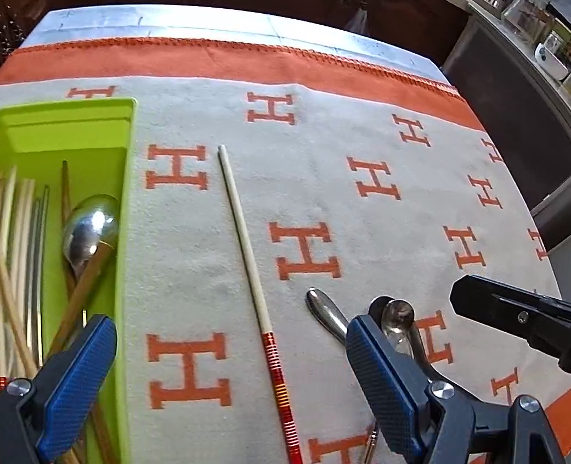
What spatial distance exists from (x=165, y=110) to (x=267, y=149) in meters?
0.097

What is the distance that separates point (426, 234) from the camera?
0.287 m

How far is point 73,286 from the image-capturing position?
0.169 meters

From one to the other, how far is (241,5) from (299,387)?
879mm

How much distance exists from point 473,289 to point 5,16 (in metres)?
0.620

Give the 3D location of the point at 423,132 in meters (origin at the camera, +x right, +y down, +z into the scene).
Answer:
(0.172, -0.119, 0.376)

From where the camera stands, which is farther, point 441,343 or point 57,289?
point 441,343

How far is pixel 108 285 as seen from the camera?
17.9cm

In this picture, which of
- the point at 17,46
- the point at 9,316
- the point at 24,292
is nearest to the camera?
the point at 9,316

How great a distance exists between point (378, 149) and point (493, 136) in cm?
69.1

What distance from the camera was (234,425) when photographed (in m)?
0.167

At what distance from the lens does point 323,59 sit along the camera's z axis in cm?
38.8

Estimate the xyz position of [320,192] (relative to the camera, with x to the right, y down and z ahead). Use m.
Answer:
(0.028, -0.032, 0.271)

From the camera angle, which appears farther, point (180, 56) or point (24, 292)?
point (180, 56)

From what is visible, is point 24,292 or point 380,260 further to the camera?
point 380,260

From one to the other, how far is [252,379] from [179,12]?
1.511 ft

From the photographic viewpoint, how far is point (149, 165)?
0.777 ft

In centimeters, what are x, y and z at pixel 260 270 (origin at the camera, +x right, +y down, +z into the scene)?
(-1.6, 2.6, 22.2)

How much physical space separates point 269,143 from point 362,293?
145 mm

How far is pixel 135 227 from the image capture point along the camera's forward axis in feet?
0.686

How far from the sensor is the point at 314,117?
320mm

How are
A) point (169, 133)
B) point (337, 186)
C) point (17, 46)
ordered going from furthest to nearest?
point (17, 46)
point (337, 186)
point (169, 133)

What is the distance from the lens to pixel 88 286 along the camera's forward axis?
159mm
